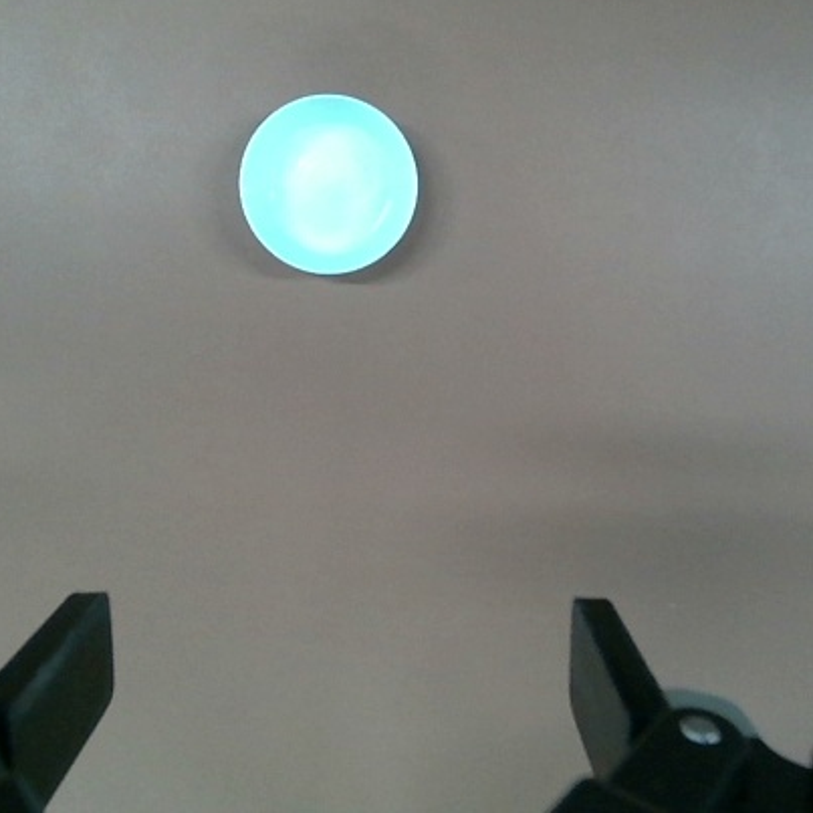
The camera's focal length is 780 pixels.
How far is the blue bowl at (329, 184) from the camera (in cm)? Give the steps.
Actual size: about 12.5 cm
Edges: (328, 95), (328, 275)
Size in the image = 275 - 95 = 180 px
Depth = focal length * actual size / size in the image = 780 * 12.5 / 180 = 54.2 cm
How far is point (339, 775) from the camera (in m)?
0.623
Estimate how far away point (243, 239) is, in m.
0.575
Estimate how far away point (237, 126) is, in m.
0.565
